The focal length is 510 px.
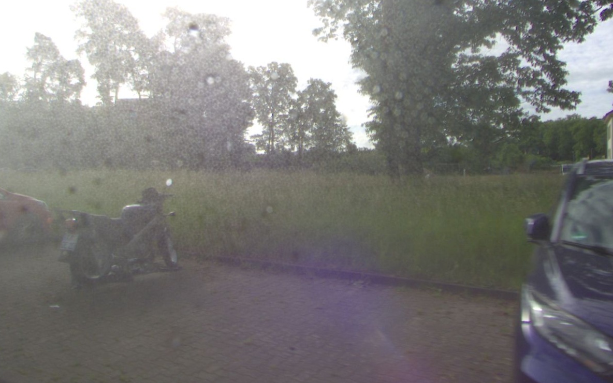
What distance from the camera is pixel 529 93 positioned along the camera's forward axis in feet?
91.3

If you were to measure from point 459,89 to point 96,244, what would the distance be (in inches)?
906

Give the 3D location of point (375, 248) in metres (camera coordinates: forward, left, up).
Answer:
(7.67, -0.98, -0.80)

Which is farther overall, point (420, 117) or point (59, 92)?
point (59, 92)

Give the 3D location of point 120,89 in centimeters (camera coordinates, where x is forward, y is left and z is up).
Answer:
(5854, 2229, 1171)

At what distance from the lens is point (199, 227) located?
9.04m

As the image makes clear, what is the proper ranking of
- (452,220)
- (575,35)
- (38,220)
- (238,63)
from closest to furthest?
1. (452,220)
2. (38,220)
3. (575,35)
4. (238,63)

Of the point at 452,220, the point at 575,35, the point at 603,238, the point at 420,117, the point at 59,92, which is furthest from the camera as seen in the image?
the point at 59,92

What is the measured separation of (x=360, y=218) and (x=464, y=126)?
21.1m

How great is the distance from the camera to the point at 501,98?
92.3 feet

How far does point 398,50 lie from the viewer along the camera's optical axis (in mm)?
21776

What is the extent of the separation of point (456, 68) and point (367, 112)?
18.1 ft

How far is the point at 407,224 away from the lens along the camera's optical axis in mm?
8504

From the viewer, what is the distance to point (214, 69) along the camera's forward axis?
61091mm

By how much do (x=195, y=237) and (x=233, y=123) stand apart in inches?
1994

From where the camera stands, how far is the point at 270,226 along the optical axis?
8555mm

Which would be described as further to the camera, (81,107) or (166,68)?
(81,107)

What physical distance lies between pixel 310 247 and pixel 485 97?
20578 mm

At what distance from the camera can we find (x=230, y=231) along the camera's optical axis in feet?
28.2

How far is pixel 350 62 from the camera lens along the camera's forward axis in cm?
2952

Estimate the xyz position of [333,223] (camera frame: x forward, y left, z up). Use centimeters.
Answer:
(807, -40, -47)

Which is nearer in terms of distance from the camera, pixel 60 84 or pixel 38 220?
pixel 38 220

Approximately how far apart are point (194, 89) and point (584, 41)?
3966 centimetres
